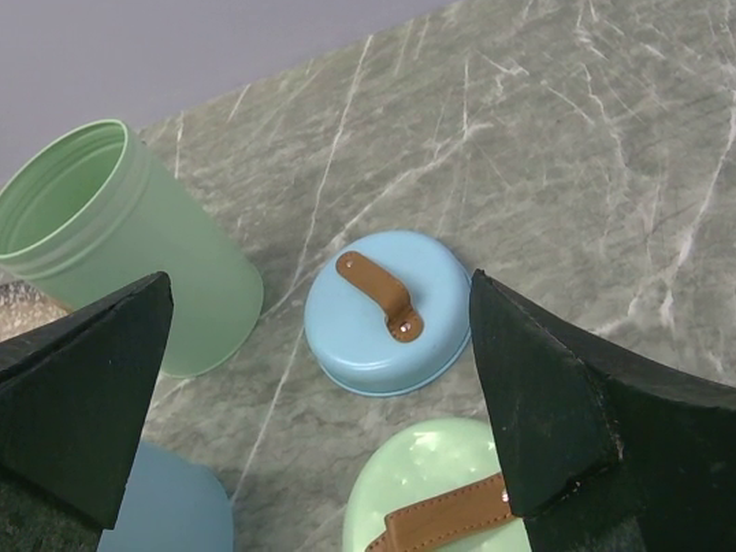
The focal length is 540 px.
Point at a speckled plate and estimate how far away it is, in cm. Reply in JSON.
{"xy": [11, 308], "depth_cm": 51.3}
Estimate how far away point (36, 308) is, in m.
0.50
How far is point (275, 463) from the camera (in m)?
0.32
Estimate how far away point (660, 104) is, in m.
0.36
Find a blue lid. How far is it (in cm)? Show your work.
Position in the image: (350, 340)
Endpoints: (387, 232), (387, 395)
Size in the image = 395 - 232 = 163 px
Actual size: about 10.4 cm
Distance from the camera = focal length * actual size / size in the image = 540 * 10.4 / 163 = 34.5 cm
